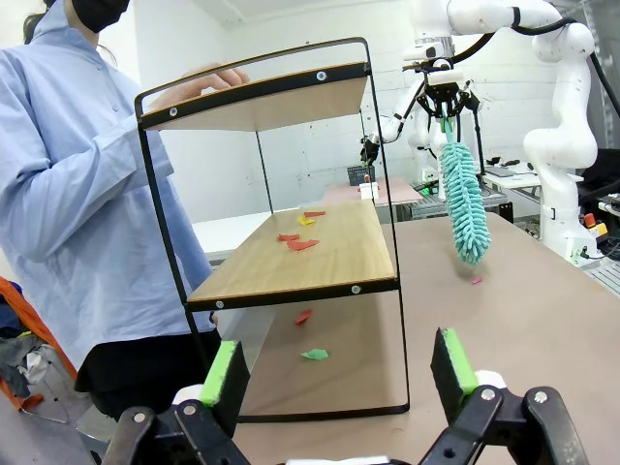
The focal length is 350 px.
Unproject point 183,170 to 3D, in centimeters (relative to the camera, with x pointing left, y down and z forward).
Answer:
(84.5, -44.7, 221.4)

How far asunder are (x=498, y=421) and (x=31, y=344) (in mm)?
2246

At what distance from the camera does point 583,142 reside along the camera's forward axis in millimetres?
674

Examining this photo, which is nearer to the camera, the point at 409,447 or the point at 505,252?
the point at 409,447

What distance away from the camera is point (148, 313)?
48.7 cm

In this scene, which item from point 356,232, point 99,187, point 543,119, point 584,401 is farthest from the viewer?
point 543,119

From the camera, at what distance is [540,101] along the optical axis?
318.6 centimetres

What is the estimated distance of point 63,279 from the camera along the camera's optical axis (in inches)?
16.23

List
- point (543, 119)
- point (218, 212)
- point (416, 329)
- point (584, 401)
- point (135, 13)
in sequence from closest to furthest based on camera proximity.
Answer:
point (584, 401) → point (416, 329) → point (135, 13) → point (218, 212) → point (543, 119)

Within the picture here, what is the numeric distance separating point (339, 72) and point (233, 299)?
8.56 inches

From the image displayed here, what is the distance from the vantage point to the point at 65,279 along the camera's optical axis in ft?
1.357

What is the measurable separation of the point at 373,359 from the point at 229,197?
264.9cm

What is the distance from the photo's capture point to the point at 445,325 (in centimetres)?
48.7

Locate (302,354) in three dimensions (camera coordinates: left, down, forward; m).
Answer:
(0.011, 0.167, 0.487)

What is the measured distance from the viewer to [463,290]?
57.8cm

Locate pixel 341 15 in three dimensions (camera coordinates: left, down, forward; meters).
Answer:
(-0.334, -2.362, 3.212)

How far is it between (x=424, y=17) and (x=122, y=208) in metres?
0.715

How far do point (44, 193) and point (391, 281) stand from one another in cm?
39.6

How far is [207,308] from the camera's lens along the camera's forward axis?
32.1 cm

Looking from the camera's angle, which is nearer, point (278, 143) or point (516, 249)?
point (516, 249)

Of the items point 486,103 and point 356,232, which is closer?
point 356,232

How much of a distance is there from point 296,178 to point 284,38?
5.054 ft

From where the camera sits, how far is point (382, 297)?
61.0 centimetres
